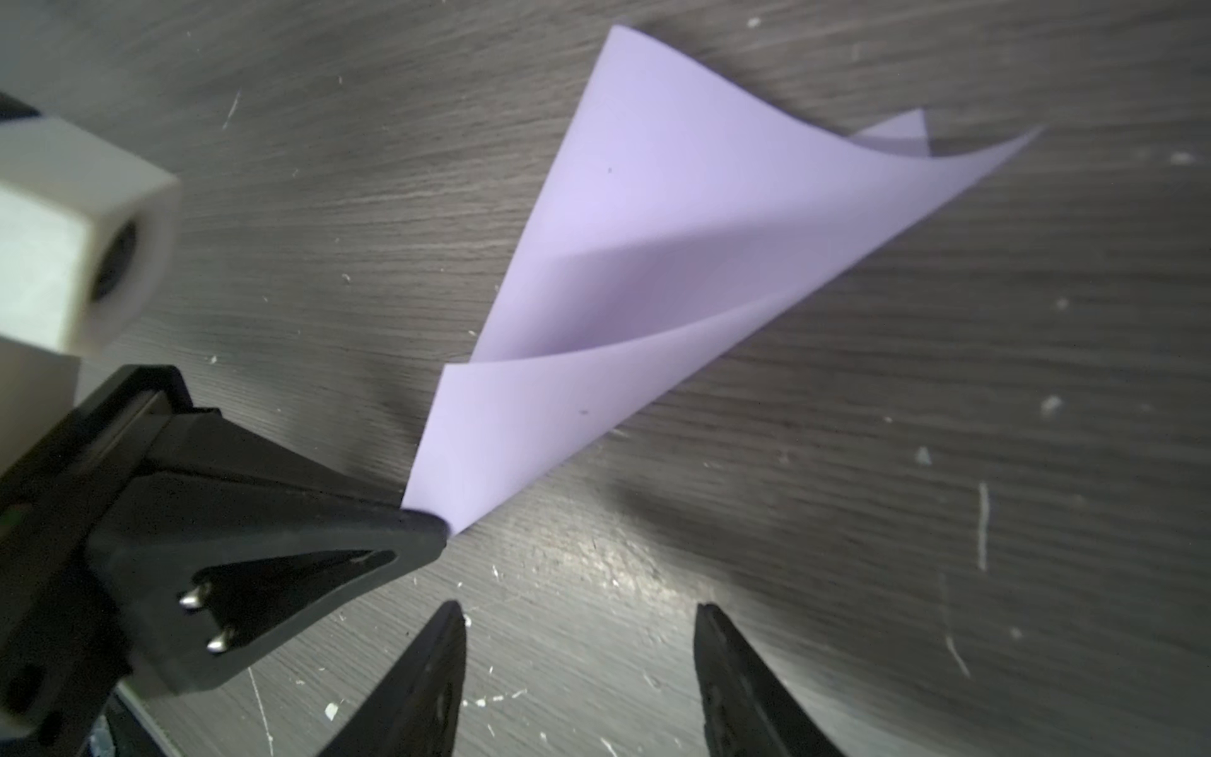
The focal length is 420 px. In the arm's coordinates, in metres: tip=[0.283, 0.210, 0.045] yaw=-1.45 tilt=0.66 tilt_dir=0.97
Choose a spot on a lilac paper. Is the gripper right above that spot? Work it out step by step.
Lilac paper: at (708, 206)
Spot straight below the gripper: (630, 565)
Offset right in the picture ~ 0.022 m
Offset up in the picture ~ 0.090 m
Picture right, in the arm's axes = (cos(yaw), sin(yaw)) = (cos(-1.45), sin(-1.45)) = (0.121, -0.993)
Picture up, in the arm's axes = (-sin(yaw), cos(yaw)) = (0.993, 0.121)
Move = offset right * picture right + offset up * picture up = 0.022 * (0.121, -0.993) + 0.090 * (0.993, 0.121) = (0.092, -0.011) m
Target = tip + move = (0.283, 0.210) + (0.092, -0.011) = (0.375, 0.199) m
Length of the move = sqrt(0.092**2 + (-0.011)**2) = 0.093 m
Lined up (within 0.02 m)? 0.093 >= 0.02, so no
